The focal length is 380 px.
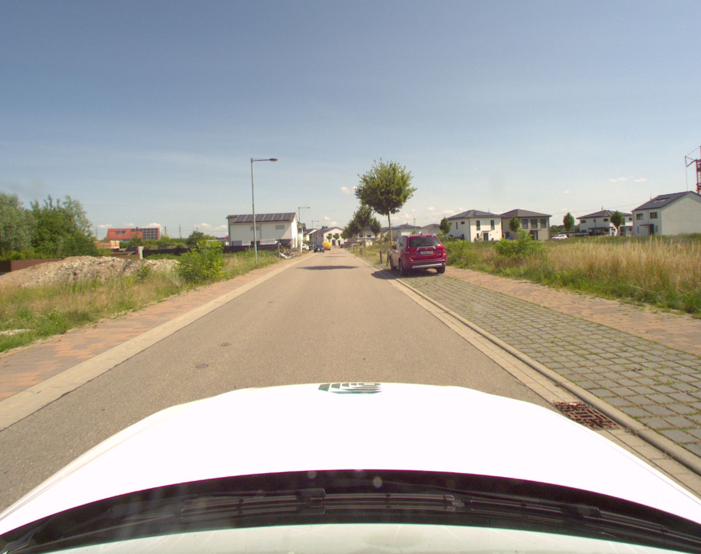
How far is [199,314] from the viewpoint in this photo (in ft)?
27.2

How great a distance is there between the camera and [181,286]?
42.1 feet

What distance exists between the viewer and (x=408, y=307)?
871cm

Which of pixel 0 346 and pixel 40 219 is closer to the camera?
pixel 0 346

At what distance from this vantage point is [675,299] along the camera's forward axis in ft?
23.3

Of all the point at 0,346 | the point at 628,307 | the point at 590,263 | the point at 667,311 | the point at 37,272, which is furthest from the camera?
the point at 37,272

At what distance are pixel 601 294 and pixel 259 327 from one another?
7335 millimetres

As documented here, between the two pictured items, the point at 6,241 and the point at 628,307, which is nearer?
the point at 628,307

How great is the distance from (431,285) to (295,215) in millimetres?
63343

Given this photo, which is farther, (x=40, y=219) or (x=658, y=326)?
(x=40, y=219)

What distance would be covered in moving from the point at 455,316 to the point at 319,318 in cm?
263

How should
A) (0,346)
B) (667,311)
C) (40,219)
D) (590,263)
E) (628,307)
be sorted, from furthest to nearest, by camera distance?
(40,219), (590,263), (628,307), (667,311), (0,346)

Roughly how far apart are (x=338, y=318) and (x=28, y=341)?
514 cm

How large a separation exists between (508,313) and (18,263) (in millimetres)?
48857

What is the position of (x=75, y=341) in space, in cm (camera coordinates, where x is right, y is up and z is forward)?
(-442, -100, 617)

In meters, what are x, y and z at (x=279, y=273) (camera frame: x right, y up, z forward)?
(-3.54, 0.22, 18.81)

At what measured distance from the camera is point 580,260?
36.1 feet

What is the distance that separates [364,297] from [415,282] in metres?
3.50

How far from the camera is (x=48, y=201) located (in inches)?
1851

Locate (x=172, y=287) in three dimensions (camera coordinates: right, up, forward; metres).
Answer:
(-5.97, -0.33, 12.72)

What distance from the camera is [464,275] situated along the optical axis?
14422 millimetres

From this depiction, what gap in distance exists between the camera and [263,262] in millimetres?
23629

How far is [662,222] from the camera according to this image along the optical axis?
79022mm
